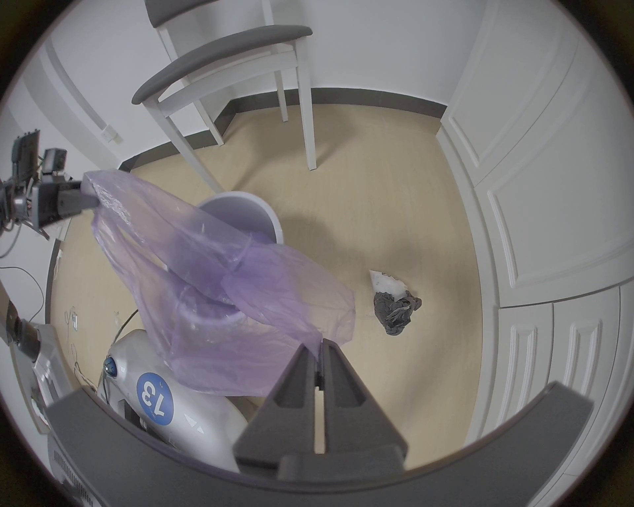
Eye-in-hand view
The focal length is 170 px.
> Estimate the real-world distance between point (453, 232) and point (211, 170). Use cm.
97.4 centimetres
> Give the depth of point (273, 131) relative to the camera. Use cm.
66.7 centimetres
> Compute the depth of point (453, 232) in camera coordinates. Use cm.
48.6 centimetres
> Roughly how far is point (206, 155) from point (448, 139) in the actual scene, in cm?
110.3 centimetres
